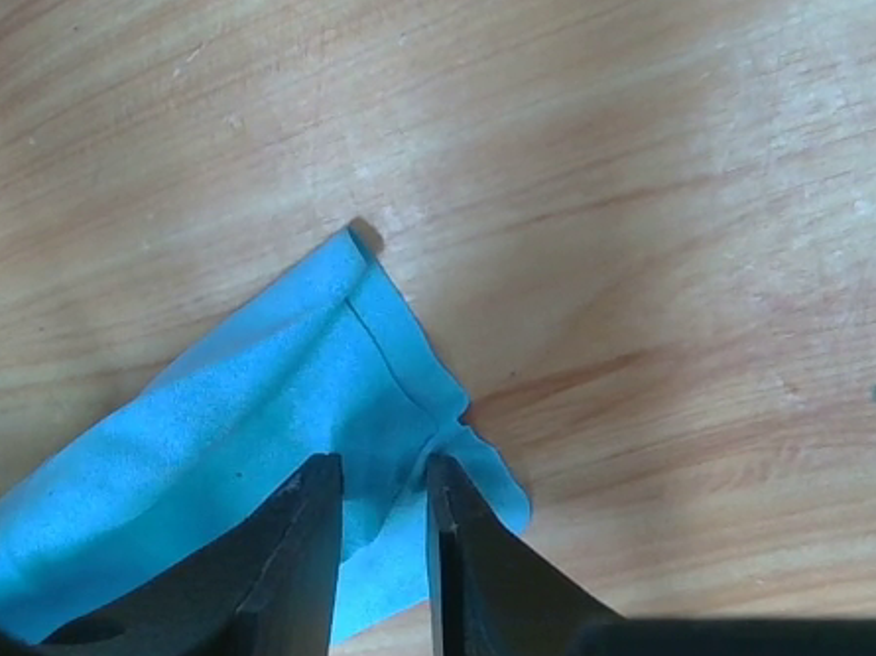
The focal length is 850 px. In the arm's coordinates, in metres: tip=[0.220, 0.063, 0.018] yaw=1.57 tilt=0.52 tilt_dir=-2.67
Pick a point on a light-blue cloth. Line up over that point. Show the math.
Light-blue cloth: at (315, 377)
Spot straight below the gripper: (382, 478)
Offset right in the image ≈ -0.011 m
Offset up in the image ≈ 0.019 m
Image right, in the arm's axes = (cos(yaw), sin(yaw)) = (cos(1.57), sin(1.57)) = (0.001, 1.000)
Image up, in the arm's axes = (-sin(yaw), cos(yaw)) = (-1.000, 0.001)
Move = offset right · image right + offset up · image up = -0.011 · (0.001, 1.000) + 0.019 · (-1.000, 0.001) = (-0.019, -0.011) m
New position = tip + move = (0.220, 0.063) + (-0.019, -0.011) = (0.201, 0.052) m
Length of the move = √((-0.019)² + (-0.011)²) = 0.022 m
Already lined up (within 0.02 m)? 0.022 ≥ 0.02, so no
